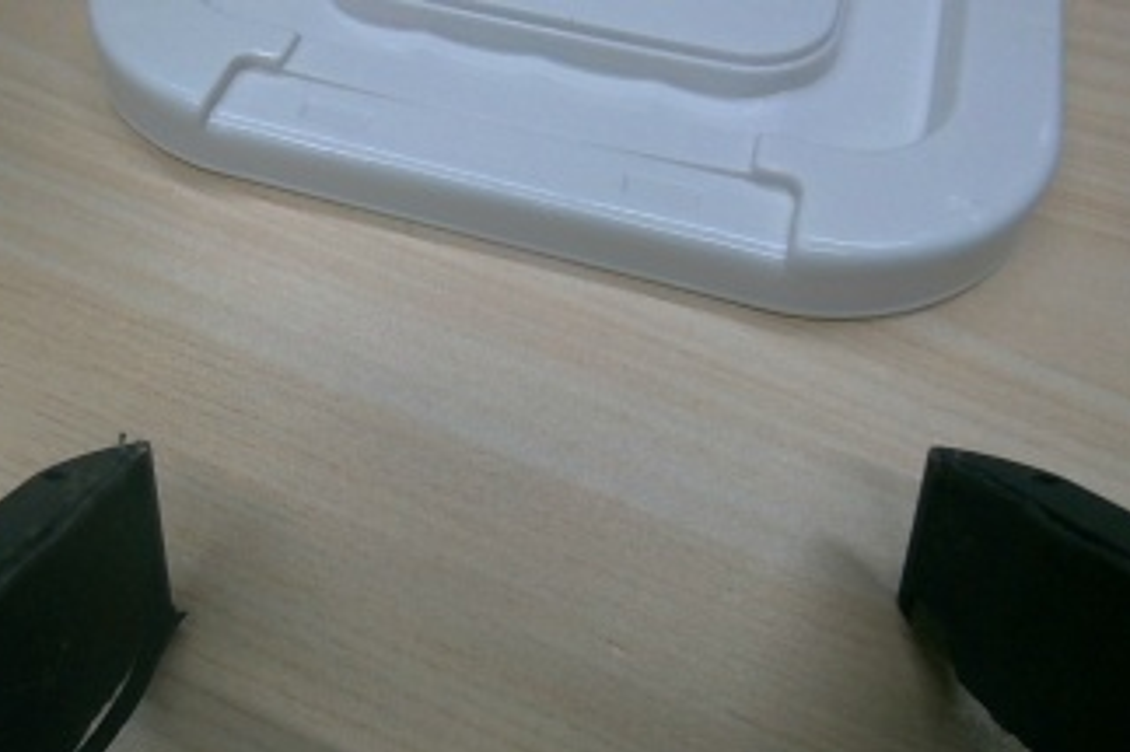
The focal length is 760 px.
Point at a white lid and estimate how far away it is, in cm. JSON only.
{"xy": [781, 155], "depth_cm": 11.5}
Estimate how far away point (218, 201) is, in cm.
12.8
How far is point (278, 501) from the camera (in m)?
0.103
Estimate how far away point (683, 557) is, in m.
0.099
